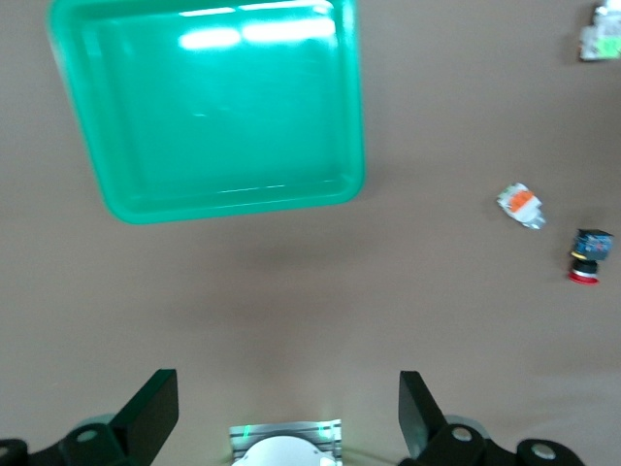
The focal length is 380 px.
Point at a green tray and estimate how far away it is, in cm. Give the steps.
Position in the image: (218, 107)
Edges: (76, 112), (360, 100)
Size in pixels = √((360 − 76)² + (112 − 100)²) = 284 px
Physical size ≈ 33.6 cm
Depth = focal length × physical size / size in pixels = 380 × 33.6 / 284 = 45.0 cm
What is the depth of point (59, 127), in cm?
46.8
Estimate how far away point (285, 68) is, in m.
0.453
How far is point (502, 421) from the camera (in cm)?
67.3
